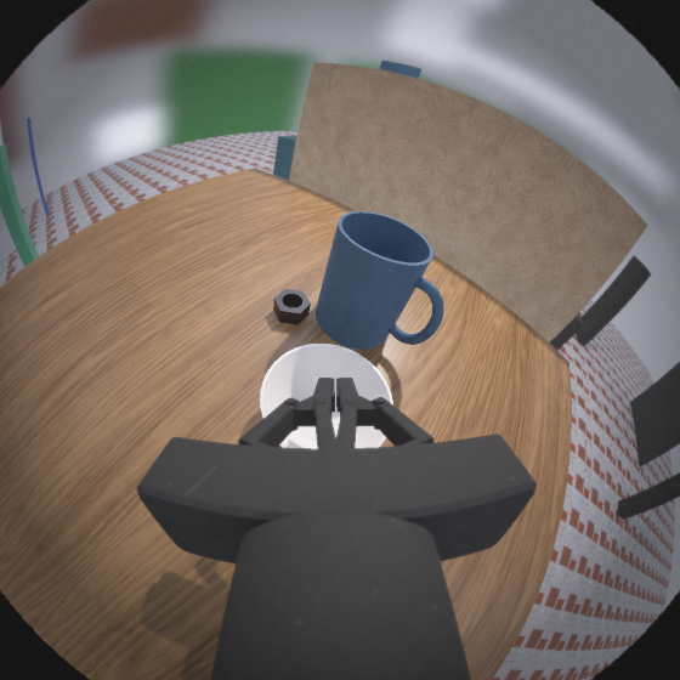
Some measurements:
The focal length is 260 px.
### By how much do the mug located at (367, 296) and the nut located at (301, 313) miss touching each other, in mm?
~8 millimetres.

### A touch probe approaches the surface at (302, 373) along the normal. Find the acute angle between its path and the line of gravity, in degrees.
~55°.

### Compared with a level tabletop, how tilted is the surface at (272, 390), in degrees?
~58°.

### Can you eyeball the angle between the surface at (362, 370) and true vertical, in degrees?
~32°.

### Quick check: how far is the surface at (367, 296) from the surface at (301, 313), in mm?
~74 millimetres.

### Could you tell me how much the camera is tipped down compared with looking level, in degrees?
~50°.

